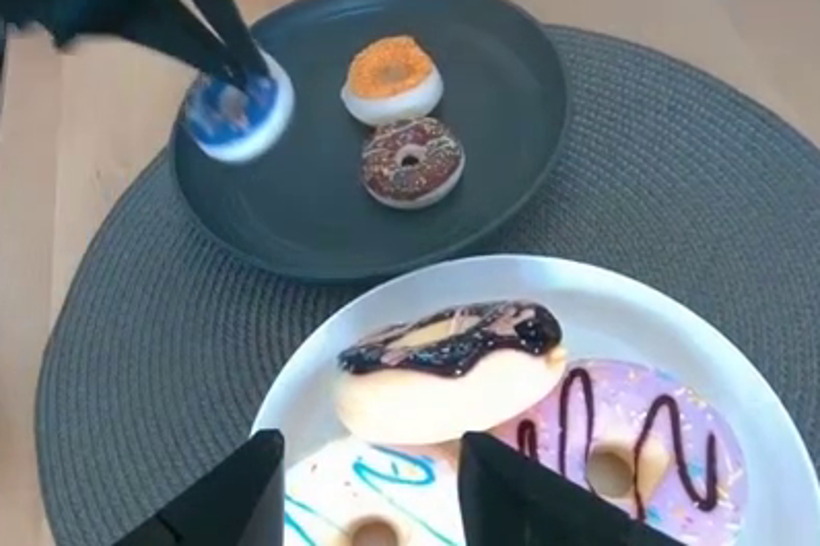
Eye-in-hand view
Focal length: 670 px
The true width of the dark chocolate mini donut seen at (x=411, y=151) is 46 millimeters.
Between the white plate and the dark chocolate mini donut seen at (x=411, y=151), the nearer to the camera turns out to be the white plate.
